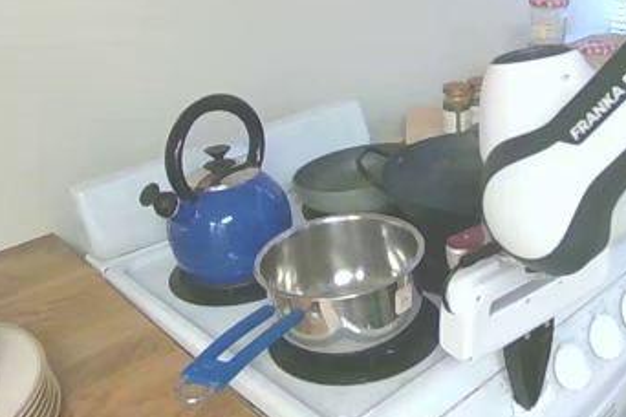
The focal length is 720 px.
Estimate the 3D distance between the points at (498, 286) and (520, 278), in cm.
2.8
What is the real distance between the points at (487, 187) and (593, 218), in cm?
7.7
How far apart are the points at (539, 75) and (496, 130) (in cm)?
5.7
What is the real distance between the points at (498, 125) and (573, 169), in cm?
14.3
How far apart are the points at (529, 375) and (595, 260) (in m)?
0.126
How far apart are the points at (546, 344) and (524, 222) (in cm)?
26.1
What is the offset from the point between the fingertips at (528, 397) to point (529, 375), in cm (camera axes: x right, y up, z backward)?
-0.4, 2.9, 2.6
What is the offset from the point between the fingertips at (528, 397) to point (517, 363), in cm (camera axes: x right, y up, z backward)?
-1.7, 4.2, 2.9
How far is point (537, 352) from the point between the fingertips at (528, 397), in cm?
5.8
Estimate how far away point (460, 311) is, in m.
0.596
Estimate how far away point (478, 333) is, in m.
0.606
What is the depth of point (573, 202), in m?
0.447
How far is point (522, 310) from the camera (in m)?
0.635
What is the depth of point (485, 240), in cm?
63.1
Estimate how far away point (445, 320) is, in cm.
61.2
